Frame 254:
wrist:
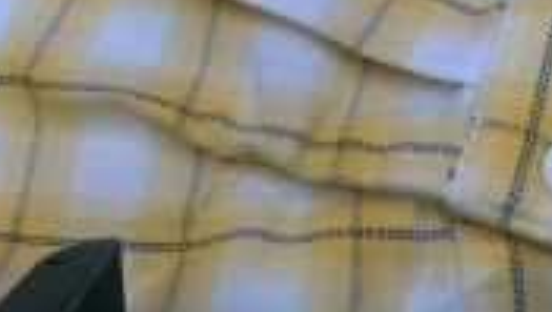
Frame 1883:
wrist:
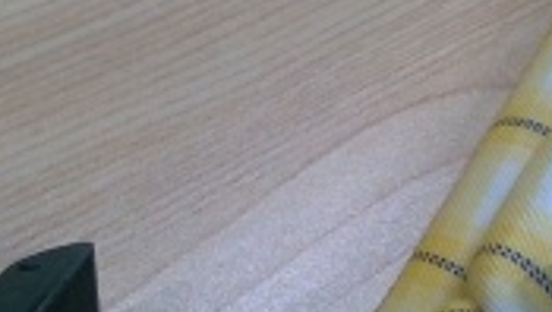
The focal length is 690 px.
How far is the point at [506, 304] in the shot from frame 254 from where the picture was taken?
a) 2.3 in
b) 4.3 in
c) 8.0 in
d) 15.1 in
b

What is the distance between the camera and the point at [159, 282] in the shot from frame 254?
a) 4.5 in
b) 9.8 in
a

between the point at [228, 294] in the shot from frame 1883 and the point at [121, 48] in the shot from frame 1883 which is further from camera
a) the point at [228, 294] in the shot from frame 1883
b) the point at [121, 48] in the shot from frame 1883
b

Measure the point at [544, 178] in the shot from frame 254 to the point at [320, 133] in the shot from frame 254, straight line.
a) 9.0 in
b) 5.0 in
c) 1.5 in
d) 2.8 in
c

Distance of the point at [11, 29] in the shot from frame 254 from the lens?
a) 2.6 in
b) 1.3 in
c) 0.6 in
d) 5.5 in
d

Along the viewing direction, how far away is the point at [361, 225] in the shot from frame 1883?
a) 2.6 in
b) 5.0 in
b

